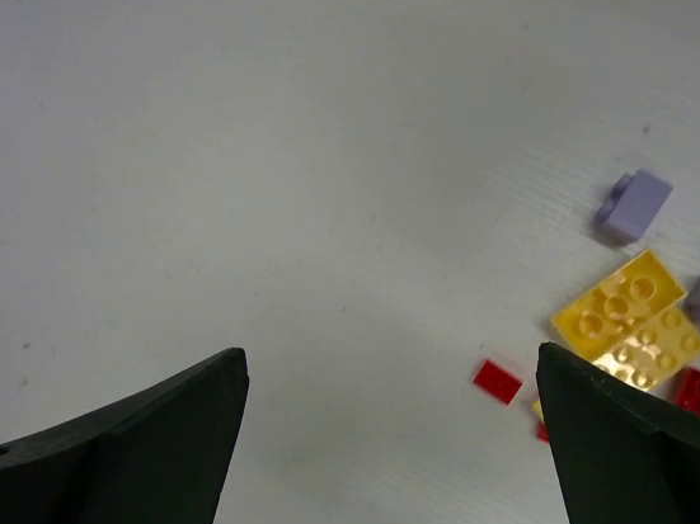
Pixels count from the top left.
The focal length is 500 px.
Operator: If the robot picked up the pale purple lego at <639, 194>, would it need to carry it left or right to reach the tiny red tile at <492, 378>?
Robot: left
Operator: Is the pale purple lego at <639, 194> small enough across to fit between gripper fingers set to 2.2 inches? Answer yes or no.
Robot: yes
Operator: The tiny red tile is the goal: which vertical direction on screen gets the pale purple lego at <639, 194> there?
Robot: down
